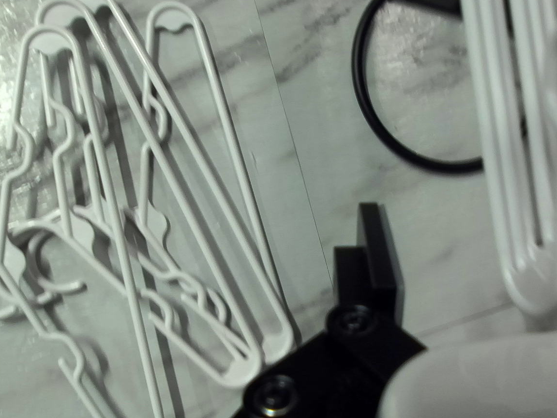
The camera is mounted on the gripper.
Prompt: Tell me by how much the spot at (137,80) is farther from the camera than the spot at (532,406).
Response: 31.7 cm

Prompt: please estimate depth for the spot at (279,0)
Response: 39.1 cm

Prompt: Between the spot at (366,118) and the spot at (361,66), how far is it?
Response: 4.0 cm

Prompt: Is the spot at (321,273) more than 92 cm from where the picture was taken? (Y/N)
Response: N

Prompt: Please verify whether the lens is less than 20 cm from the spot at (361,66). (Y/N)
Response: N

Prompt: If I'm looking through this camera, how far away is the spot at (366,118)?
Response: 39.5 cm

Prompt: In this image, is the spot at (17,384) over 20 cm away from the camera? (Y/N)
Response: Y

